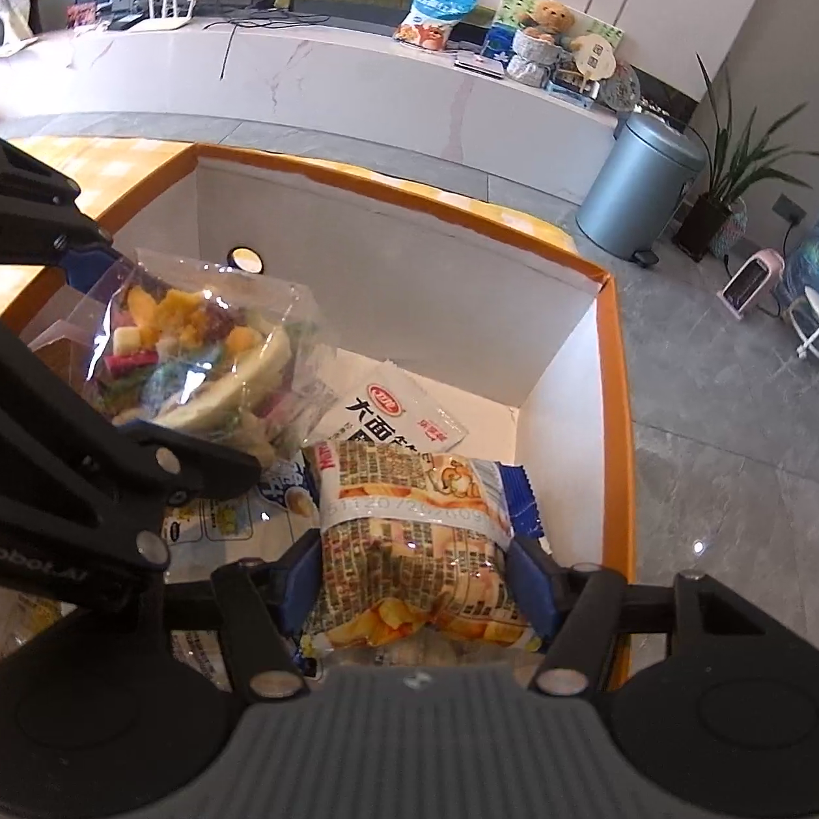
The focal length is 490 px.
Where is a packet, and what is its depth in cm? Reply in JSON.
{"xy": [415, 528], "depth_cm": 12.5}
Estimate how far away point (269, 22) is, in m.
1.056
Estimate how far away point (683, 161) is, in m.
0.970
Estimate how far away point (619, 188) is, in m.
1.115
